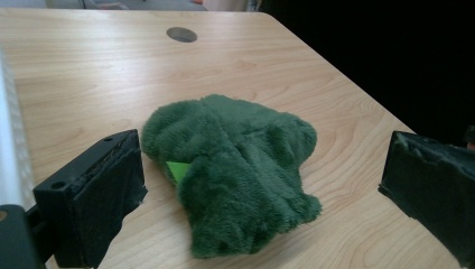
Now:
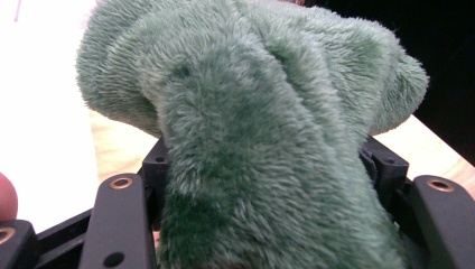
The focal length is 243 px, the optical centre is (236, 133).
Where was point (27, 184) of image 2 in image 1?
out of view
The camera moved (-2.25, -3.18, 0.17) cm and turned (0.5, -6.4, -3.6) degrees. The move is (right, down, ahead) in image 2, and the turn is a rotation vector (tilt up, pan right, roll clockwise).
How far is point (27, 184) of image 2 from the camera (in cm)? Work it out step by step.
Same point in image 1: out of view, so can't triangulate
Depth ≈ 19.6 cm
